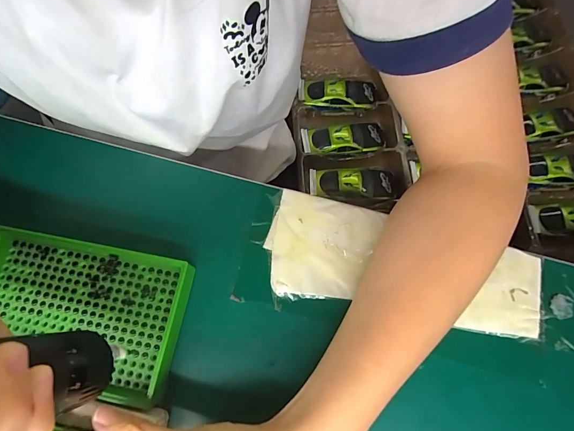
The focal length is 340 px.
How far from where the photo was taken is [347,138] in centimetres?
51.7

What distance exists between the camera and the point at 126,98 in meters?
0.232

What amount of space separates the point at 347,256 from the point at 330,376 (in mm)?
88

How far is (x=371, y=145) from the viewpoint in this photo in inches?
21.01

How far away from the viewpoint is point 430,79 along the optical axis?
19.6 cm

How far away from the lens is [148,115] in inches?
9.67

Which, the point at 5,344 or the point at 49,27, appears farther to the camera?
the point at 49,27

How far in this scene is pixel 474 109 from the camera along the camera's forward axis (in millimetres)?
206

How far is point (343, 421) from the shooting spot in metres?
0.165

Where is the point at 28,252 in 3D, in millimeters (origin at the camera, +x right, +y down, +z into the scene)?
(-183, 27, 231)

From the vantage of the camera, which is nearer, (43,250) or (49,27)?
(49,27)

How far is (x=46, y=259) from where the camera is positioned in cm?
22.9

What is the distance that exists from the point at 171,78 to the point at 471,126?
18.8 cm

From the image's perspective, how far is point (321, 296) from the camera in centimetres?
23.9

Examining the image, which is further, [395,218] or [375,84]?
[375,84]

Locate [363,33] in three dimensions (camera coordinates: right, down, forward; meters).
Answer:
(0.043, -0.103, 0.199)

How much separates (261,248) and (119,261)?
100mm

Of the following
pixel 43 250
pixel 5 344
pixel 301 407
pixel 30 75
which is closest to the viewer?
pixel 5 344

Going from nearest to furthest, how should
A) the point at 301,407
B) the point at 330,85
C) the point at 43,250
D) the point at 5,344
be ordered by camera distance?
the point at 5,344 < the point at 301,407 < the point at 43,250 < the point at 330,85

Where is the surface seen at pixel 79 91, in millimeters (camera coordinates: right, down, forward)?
(-137, -82, 220)

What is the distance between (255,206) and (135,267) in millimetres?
96

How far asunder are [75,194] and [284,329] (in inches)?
8.39

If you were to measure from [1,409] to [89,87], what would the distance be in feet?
0.643
